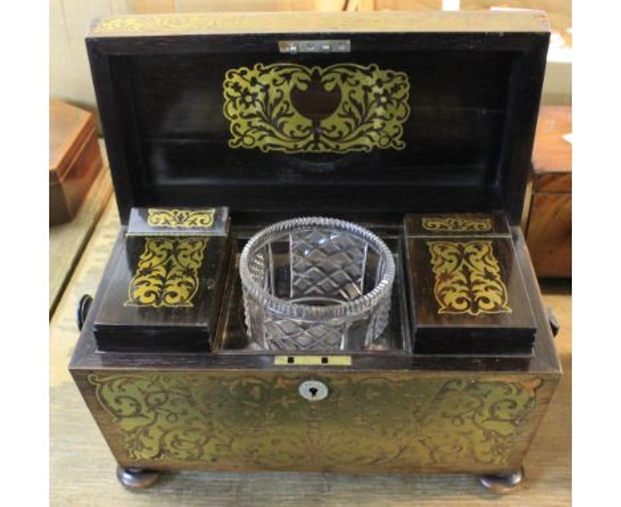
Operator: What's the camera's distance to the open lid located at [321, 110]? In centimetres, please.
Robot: 77.3 centimetres
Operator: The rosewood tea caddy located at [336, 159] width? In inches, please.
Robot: 12.1 inches
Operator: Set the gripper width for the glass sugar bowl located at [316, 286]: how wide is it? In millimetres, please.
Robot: 105 millimetres
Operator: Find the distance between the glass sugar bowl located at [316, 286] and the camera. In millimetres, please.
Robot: 820 millimetres
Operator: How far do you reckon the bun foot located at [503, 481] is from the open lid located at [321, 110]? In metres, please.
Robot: 0.287 metres
